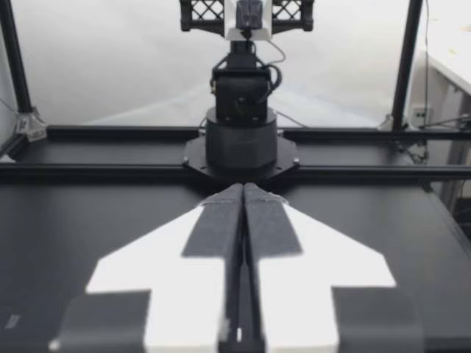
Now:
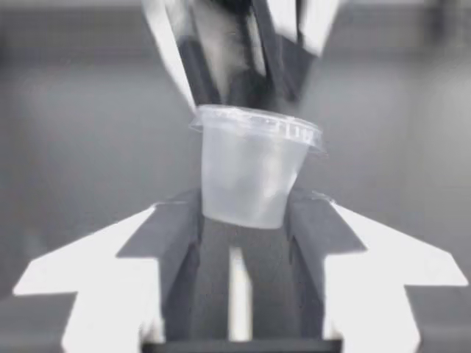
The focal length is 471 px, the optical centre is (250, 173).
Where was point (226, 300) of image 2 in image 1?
out of view
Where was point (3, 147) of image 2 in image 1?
[68, 254]
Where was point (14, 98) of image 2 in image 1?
[72, 216]
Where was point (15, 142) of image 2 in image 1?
[76, 250]
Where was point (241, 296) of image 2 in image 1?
out of view
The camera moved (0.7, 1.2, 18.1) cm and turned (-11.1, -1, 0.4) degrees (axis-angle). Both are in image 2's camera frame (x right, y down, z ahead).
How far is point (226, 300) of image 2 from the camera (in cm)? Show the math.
In image 1: out of view, so can't triangulate
Depth ≈ 31.6 cm
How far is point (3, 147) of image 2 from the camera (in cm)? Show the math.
In image 1: (68, 254)
Lens distortion: small
Corrected for the turn = (68, 254) rotated by (11.1, 1, -0.4) degrees = (80, 163)
Shift in x = 80 - 3 = 77 px
Pixels from centre = 80 - 250 = -170 px
Depth = (focal length · move right - pixels from centre · move ahead) / shift = (471 · 0.7 - (-170) · 18.1) / 77 = (329.7 - (-3077)) / 77 = 3406.7 / 77 = 44.2 cm
